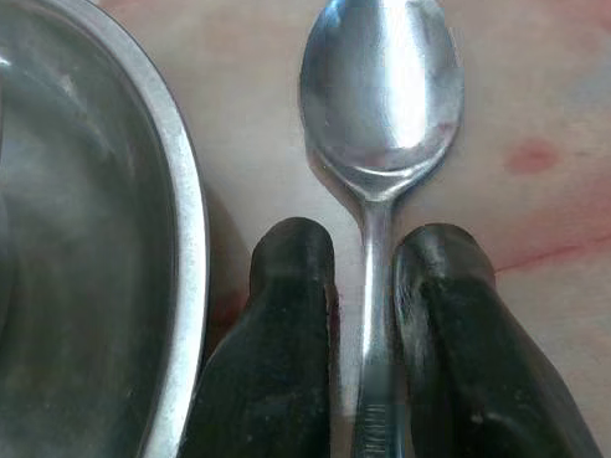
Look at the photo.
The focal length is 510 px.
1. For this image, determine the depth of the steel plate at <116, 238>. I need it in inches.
4.4
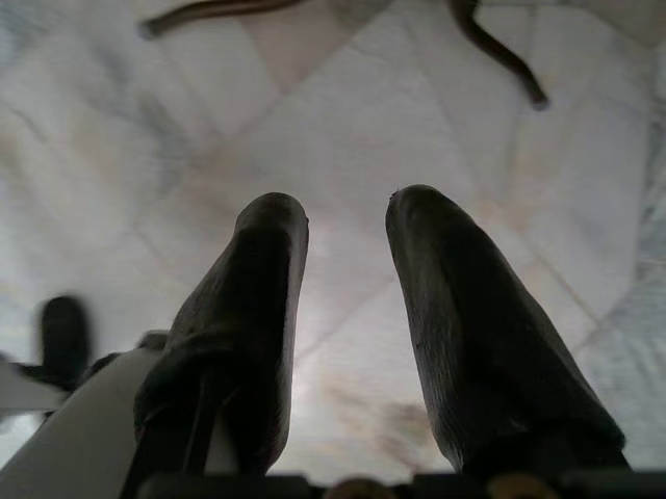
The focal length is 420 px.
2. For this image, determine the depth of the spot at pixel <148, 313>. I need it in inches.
25.5
